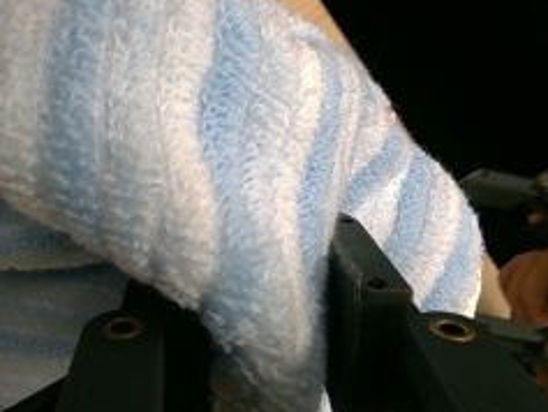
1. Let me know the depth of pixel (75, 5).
Maybe 7.1 centimetres.
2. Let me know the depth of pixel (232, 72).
Maybe 7.9 centimetres.
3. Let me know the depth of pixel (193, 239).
Maybe 7.1 centimetres.
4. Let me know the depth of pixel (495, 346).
Maybe 7.2 centimetres.
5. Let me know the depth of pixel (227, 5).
Maybe 8.0 centimetres.
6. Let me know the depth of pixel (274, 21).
Maybe 8.6 centimetres.
